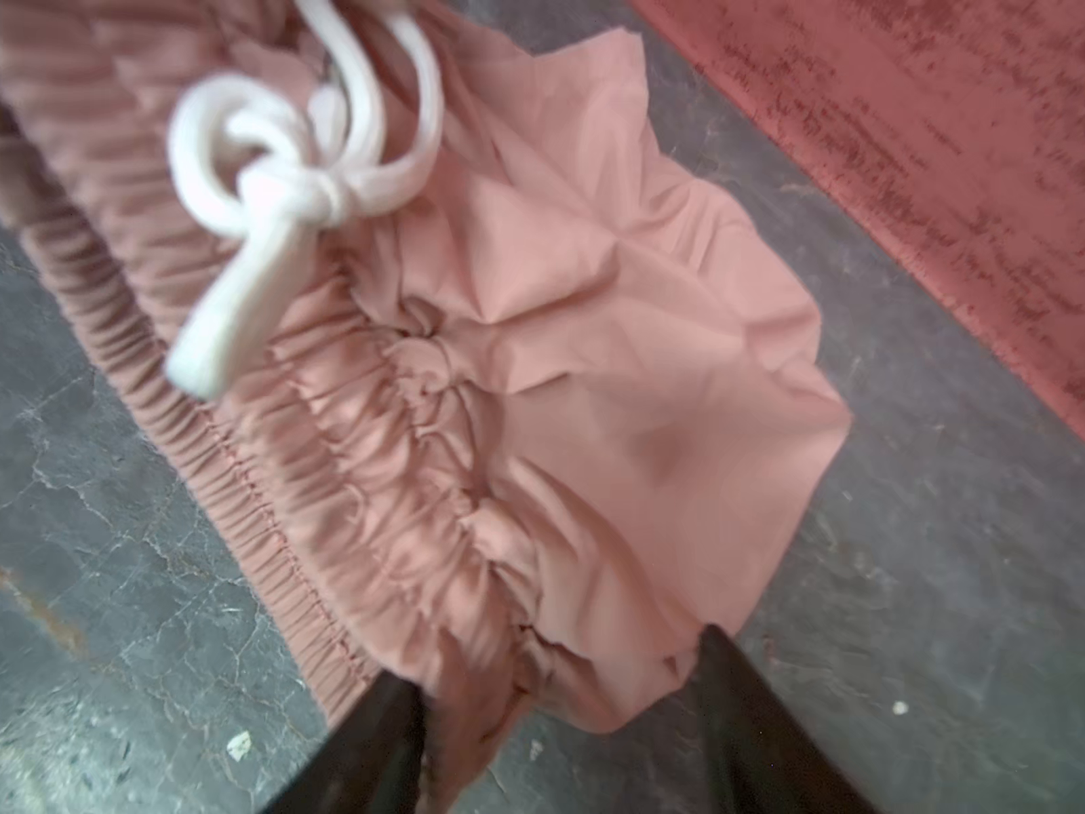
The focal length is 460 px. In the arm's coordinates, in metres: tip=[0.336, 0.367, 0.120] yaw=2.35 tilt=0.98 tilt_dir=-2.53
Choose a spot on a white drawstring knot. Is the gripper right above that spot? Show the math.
White drawstring knot: pixel (283, 184)
Spot straight below the gripper: (491, 657)
Gap right in the picture: about -0.056 m
Gap up in the picture: about 0.063 m
Picture right, in the arm's axes = (cos(yaw), sin(yaw)) = (cos(2.35), sin(2.35)) = (-0.703, 0.711)
Picture up, in the arm's axes = (-sin(yaw), cos(yaw)) = (-0.711, -0.703)
Move = gap right * picture right + gap up * picture up = -0.056 * (-0.703, 0.711) + 0.063 * (-0.711, -0.703) = (-0.005, -0.084) m
Target = tip + move = (0.336, 0.367) + (-0.005, -0.084) = (0.331, 0.283) m
Length of the move = sqrt((-0.005)^2 + (-0.084)^2) = 0.084 m
Lined up (within 0.02 m)? 0.084 >= 0.02, so no
